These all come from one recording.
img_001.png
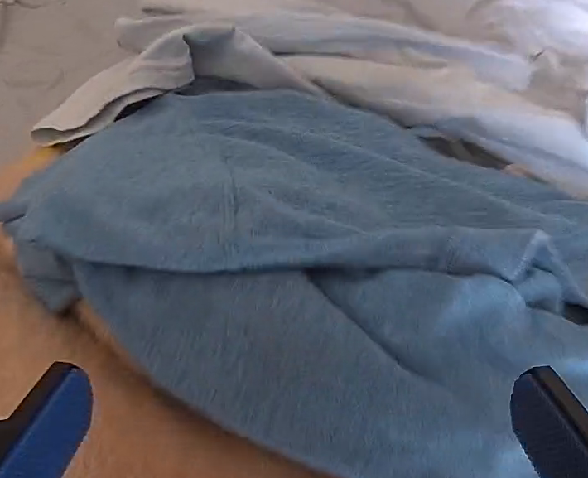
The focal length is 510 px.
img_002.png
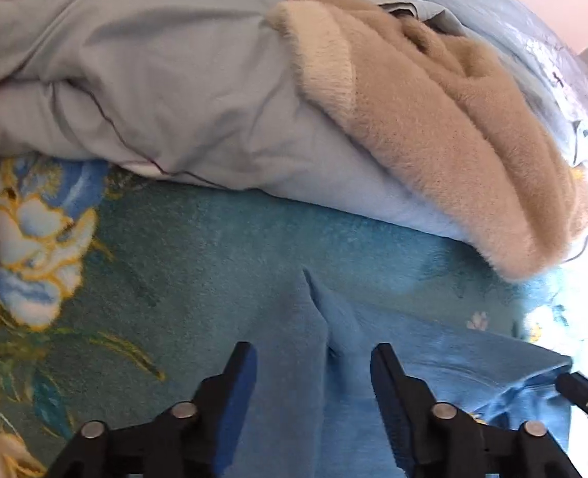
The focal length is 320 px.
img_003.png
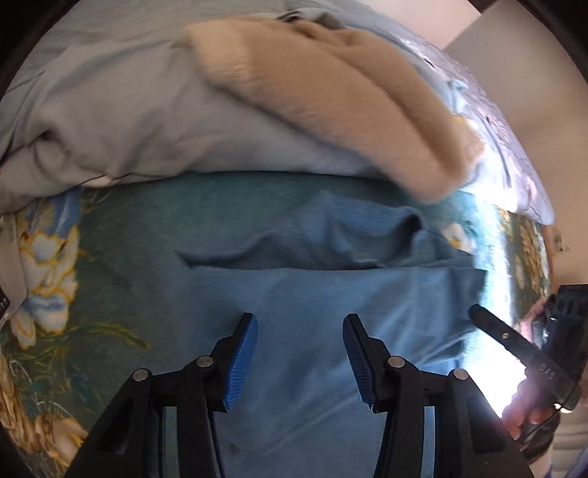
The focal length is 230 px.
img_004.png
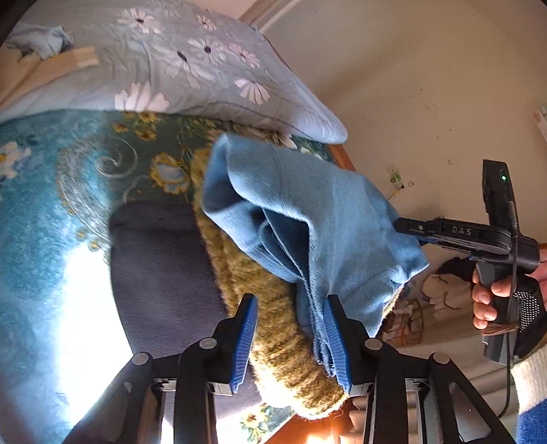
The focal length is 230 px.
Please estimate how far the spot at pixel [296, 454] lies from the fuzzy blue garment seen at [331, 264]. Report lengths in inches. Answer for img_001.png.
Approximately 2.4 inches.
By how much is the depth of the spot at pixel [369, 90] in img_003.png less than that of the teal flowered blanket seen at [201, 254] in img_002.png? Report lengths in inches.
3.1 inches.
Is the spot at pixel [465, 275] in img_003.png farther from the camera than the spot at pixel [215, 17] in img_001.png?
Nope.
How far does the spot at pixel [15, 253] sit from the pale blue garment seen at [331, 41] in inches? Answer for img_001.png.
Approximately 8.1 inches.
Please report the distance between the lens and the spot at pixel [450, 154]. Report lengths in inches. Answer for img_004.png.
Approximately 52.4 inches.
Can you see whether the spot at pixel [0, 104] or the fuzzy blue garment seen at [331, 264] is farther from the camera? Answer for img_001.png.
The spot at pixel [0, 104].
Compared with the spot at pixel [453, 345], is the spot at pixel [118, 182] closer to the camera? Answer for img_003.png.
Yep.
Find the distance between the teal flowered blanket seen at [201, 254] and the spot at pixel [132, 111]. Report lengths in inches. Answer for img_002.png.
Approximately 4.3 inches.
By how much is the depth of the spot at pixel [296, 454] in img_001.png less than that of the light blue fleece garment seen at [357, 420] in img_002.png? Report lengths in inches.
2.2 inches.
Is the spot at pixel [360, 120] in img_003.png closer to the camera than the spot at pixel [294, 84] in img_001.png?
Yep.
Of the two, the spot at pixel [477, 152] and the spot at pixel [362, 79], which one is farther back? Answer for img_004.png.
The spot at pixel [362, 79].
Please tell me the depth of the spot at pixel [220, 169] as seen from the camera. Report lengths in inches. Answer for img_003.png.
Approximately 7.1 inches.
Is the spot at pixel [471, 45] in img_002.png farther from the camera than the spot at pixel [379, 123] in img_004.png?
Nope.
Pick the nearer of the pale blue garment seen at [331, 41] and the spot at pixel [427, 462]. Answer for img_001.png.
The spot at pixel [427, 462].
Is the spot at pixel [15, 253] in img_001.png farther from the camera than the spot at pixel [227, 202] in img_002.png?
Nope.
